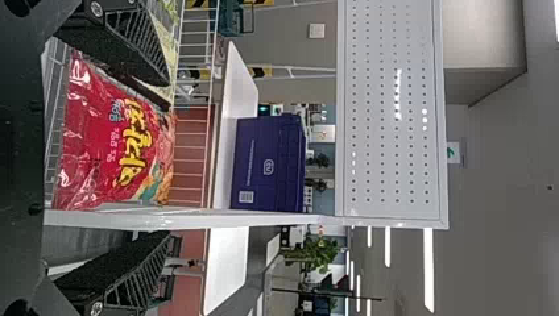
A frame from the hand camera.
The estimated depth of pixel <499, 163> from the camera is 2.36 metres.
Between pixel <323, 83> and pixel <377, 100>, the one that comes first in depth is pixel <377, 100>.
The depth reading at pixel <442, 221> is 0.47 metres.
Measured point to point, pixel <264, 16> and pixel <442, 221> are 2.40 metres apart.
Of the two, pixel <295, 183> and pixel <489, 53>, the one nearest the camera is pixel <295, 183>.
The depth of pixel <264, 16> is 2.44 metres.
